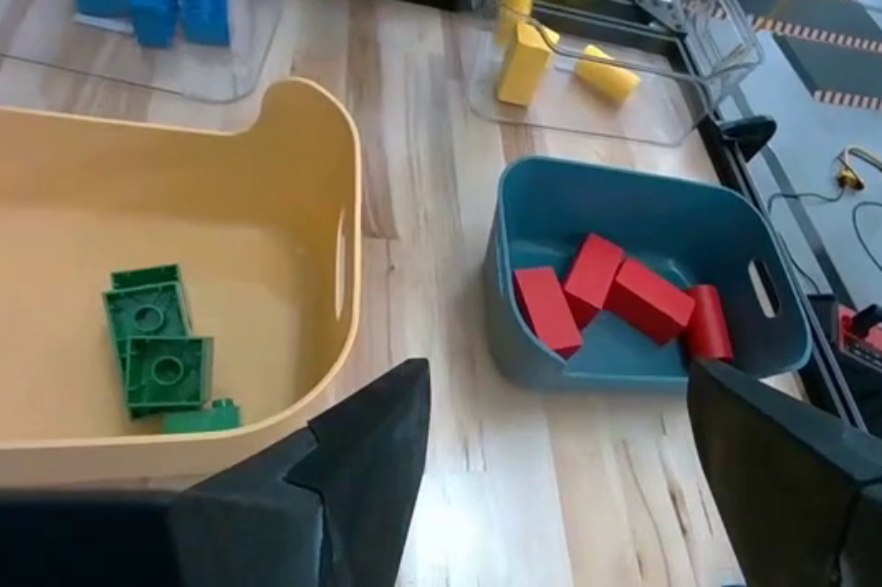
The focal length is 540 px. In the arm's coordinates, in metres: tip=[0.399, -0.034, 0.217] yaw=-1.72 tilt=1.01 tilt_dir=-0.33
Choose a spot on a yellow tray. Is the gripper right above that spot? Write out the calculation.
Yellow tray: pixel (101, 195)
Spot straight below the gripper: (404, 562)
Gap right in the image ≈ -0.200 m
Gap up in the image ≈ 0.175 m
Image right, in the arm's axes = (cos(yaw), sin(yaw)) = (cos(-1.72), sin(-1.72)) = (-0.149, -0.989)
Image up, in the arm's axes = (-sin(yaw), cos(yaw)) = (0.989, -0.149)
Move = gap right × image right + gap up × image up = -0.200 × (-0.149, -0.989) + 0.175 × (0.989, -0.149) = (0.203, 0.172) m
Goal = tip + move = (0.399, -0.034) + (0.203, 0.172) = (0.602, 0.138) m
Distance to move = √(0.203² + 0.172²) = 0.266 m
Lined up (within 0.02 m)? 0.266 ≥ 0.02, so no
